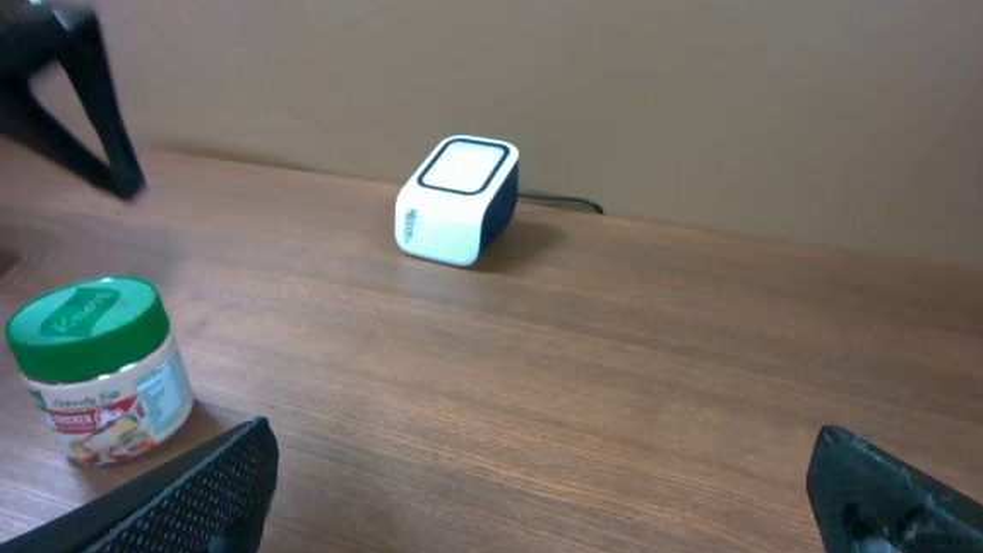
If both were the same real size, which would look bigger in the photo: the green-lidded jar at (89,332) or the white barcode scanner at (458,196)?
The green-lidded jar.
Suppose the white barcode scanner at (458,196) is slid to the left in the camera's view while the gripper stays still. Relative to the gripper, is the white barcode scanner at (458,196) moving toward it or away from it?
Away from it.
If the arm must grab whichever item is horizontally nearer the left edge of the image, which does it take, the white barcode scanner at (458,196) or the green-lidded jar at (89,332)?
The green-lidded jar.
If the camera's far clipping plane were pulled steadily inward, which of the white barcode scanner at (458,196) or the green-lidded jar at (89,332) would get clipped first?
The white barcode scanner.
